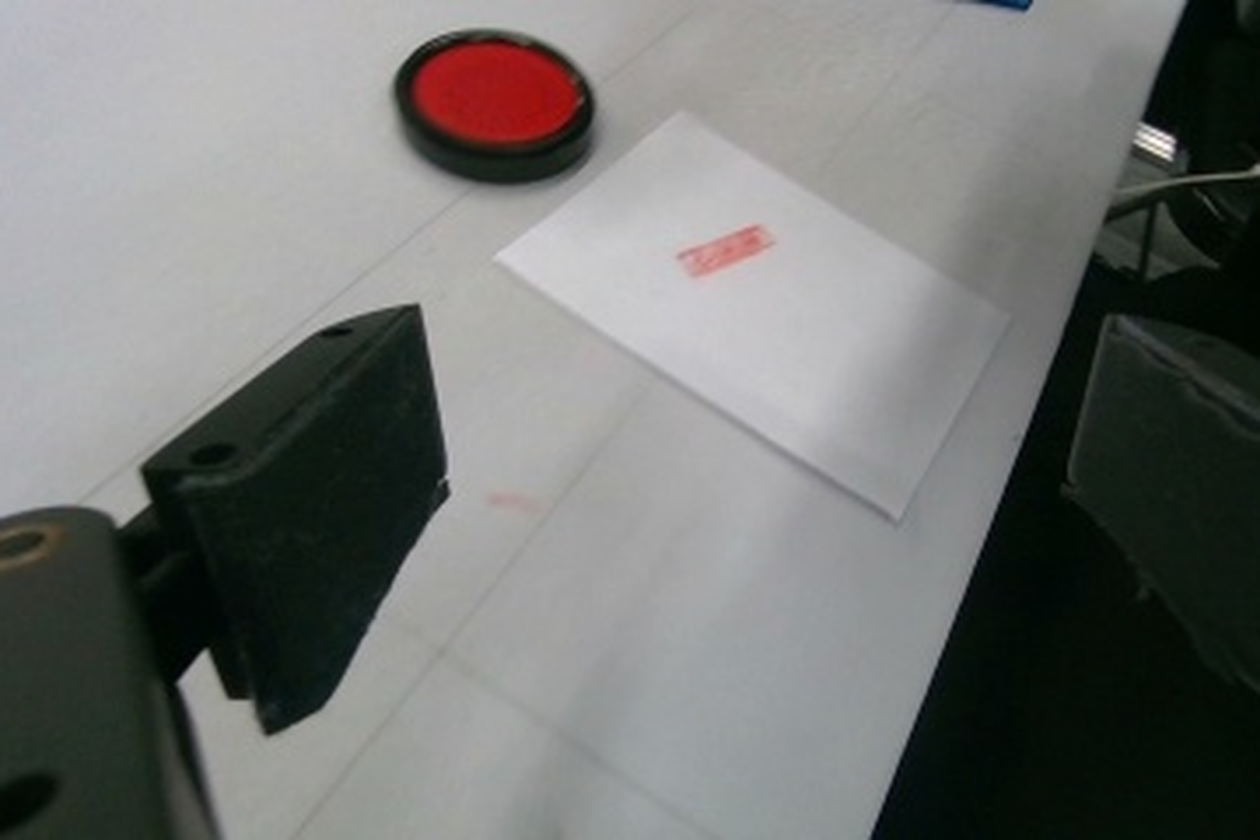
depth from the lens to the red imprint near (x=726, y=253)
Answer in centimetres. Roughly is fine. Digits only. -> 26
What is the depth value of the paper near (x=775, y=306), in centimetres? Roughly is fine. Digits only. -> 26
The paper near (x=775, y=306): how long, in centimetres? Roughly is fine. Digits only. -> 15
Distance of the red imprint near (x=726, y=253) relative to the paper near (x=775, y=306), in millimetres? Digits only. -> 27
